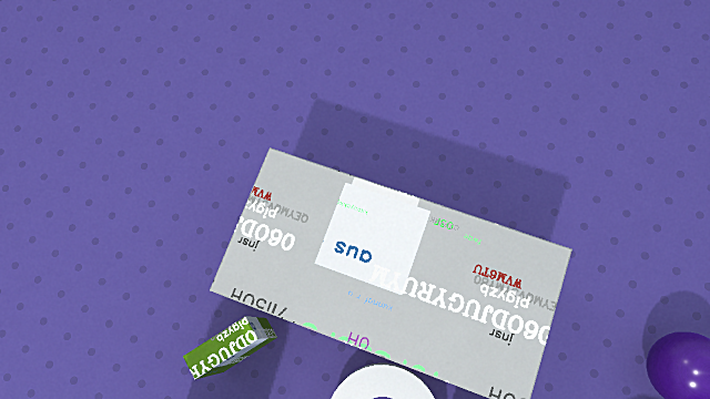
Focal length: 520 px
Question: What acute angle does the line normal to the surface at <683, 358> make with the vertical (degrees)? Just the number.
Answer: 37

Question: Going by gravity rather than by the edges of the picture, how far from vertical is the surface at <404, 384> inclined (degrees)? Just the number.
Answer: 90

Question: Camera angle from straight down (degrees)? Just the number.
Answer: 14

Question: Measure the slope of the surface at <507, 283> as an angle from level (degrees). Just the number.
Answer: 0

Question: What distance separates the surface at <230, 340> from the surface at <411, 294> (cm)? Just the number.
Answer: 10

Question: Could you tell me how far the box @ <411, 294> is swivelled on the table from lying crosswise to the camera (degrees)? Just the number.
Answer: 20

